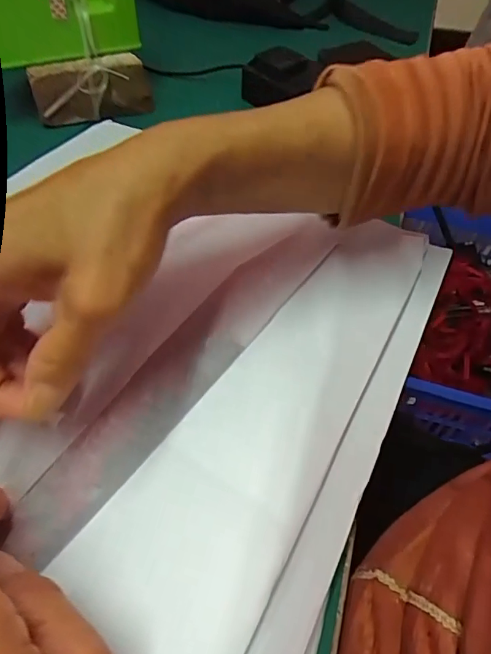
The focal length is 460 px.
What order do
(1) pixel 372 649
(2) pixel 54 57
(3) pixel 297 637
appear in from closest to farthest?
1. (3) pixel 297 637
2. (1) pixel 372 649
3. (2) pixel 54 57

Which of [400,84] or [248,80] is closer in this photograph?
[400,84]

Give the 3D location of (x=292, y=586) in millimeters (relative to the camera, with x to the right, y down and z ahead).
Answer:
(20, 110, 194)

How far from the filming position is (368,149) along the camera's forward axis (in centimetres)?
22.0

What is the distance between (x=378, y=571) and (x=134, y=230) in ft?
0.819

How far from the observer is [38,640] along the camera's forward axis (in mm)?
141

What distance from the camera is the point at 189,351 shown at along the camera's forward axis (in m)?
0.246

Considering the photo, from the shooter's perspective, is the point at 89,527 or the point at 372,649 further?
the point at 372,649

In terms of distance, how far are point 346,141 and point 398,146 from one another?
0.029 metres

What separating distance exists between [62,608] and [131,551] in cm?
4.6

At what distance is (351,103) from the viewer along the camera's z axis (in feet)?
0.699

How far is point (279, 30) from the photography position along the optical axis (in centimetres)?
62.8

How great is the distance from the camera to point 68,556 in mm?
194

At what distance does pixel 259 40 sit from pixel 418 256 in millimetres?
494

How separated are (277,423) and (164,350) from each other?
0.070m

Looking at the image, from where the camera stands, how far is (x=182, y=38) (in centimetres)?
66.6

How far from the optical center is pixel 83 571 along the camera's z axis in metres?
0.192

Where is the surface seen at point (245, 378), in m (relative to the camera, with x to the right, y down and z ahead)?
(0.000, 0.028, 0.251)

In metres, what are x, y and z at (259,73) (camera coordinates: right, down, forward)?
(0.015, -0.256, 0.465)

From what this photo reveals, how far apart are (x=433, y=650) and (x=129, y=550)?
15.1 centimetres

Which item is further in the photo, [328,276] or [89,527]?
[328,276]

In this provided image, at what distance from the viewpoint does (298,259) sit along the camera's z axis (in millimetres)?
295

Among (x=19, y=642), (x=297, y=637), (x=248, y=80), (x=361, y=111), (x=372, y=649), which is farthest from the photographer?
(x=248, y=80)
